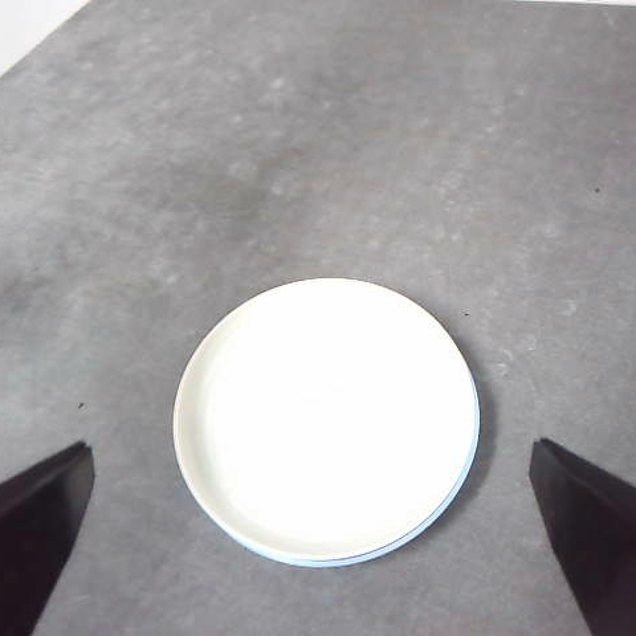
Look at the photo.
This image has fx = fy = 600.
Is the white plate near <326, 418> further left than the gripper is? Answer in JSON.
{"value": false}
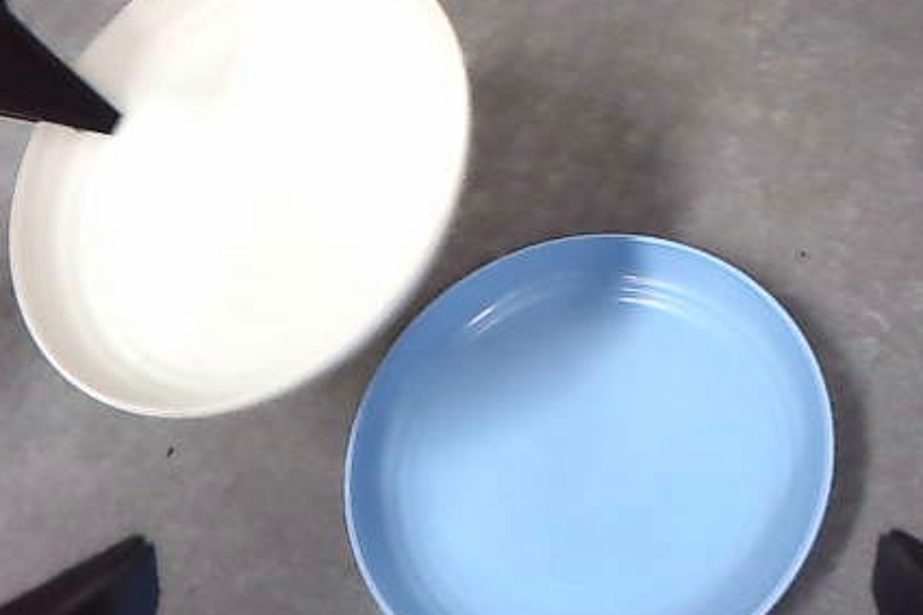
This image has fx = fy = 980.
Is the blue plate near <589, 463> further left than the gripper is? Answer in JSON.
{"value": false}
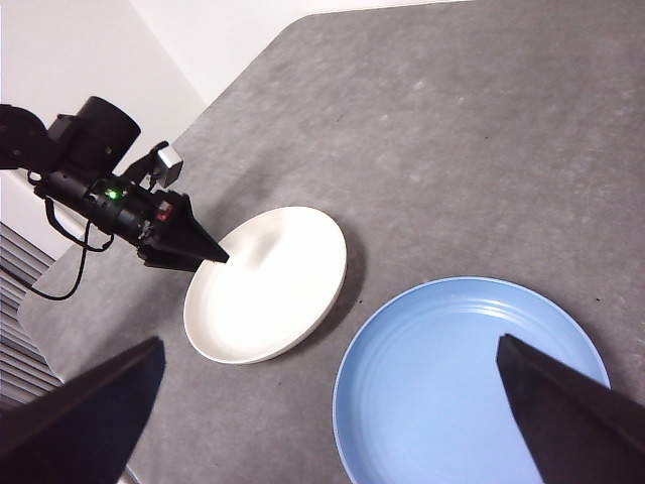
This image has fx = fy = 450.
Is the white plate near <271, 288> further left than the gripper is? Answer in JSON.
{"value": true}
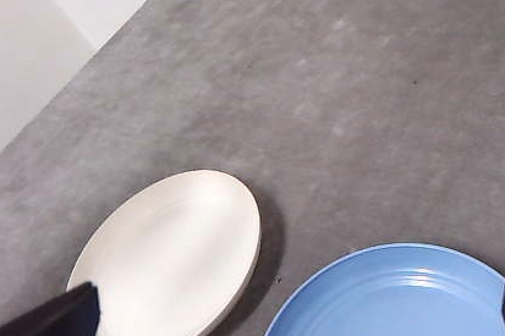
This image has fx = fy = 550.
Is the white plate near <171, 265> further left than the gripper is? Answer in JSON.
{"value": true}
